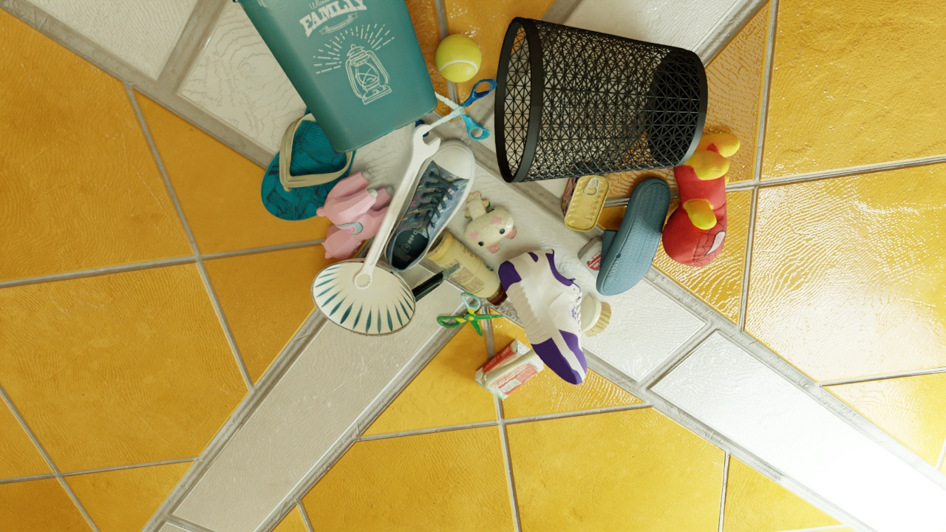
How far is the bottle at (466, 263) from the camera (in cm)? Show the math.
Edge pixels: (434, 242), (503, 300)
Physical size across the view ≈ 15.5 cm
Size in pixels = √((503 − 434)² + (300 − 242)²) = 90 px
Focal length ≈ 680 px
Distance from the camera = focal length × physical size / size in pixels = 680 × 15.5 / 90 = 117.1 cm
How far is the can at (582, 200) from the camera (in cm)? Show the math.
Edge pixels: (585, 175), (585, 231)
Physical size across the view ≈ 9.0 cm
Size in pixels = 231 − 175 = 56 px
Distance from the camera = focal length × physical size / size in pixels = 680 × 9.0 / 56 = 109.3 cm
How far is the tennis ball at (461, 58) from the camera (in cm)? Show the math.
Edge pixels: (458, 34), (458, 83)
Physical size across the view ≈ 6.9 cm
Size in pixels = 83 − 34 = 49 px
Distance from the camera = focal length × physical size / size in pixels = 680 × 6.9 / 49 = 95.8 cm
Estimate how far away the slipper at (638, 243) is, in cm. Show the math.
Edge pixels: (651, 177), (611, 296)
Physical size across the view ≈ 20.8 cm
Size in pixels = √((651 − 611)² + (296 − 177)²) = 126 px
Distance from the camera = focal length × physical size / size in pixels = 680 × 20.8 / 126 = 112.3 cm
